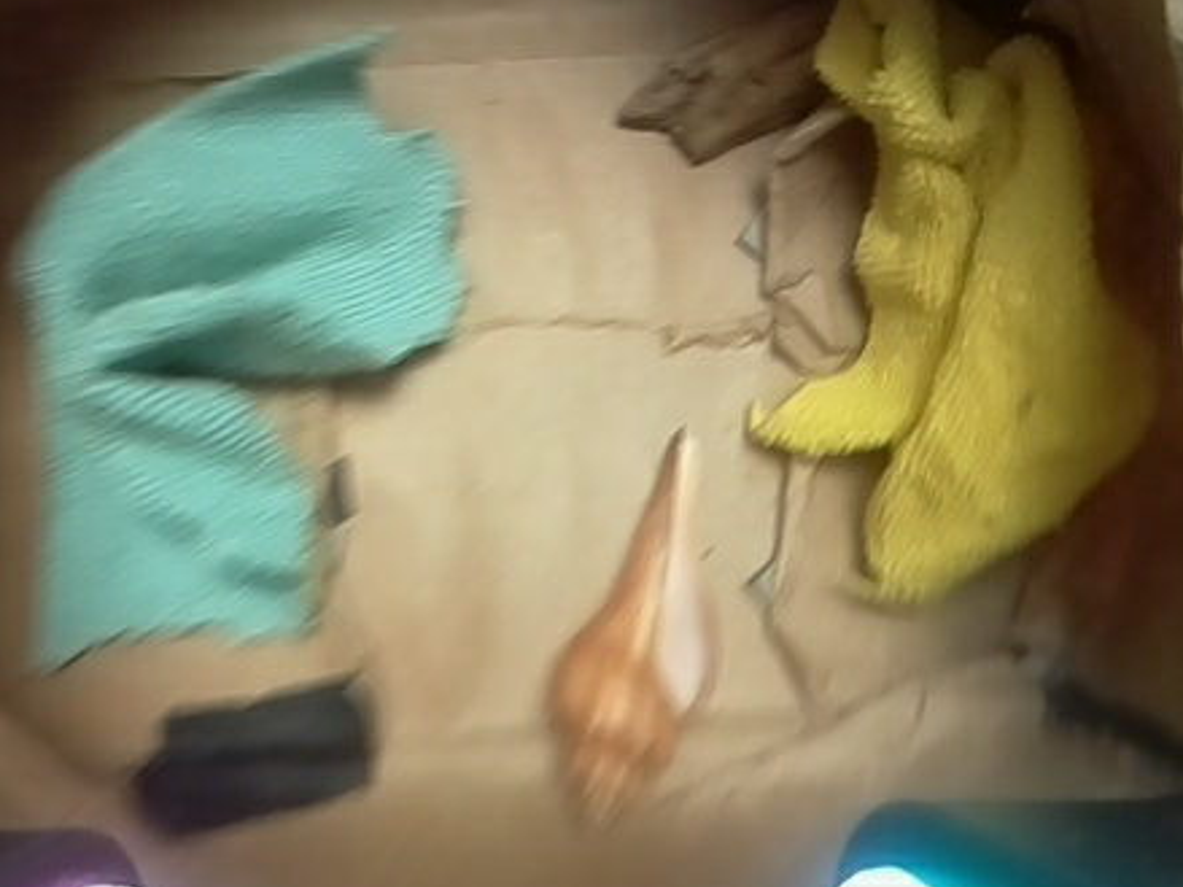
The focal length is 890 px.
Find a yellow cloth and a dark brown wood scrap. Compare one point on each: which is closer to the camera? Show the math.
Yellow cloth: at (984, 349), depth ≈ 15.9 cm
Dark brown wood scrap: at (734, 84), depth ≈ 19.1 cm
Compare the depths: 15.9 < 19.1
Closer to the camera: yellow cloth
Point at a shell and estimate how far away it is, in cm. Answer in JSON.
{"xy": [637, 656], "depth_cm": 18.5}
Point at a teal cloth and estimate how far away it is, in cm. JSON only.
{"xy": [235, 349], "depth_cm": 17.5}
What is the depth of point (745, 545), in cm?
20.1
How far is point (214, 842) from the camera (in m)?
0.194
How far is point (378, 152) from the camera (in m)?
0.183
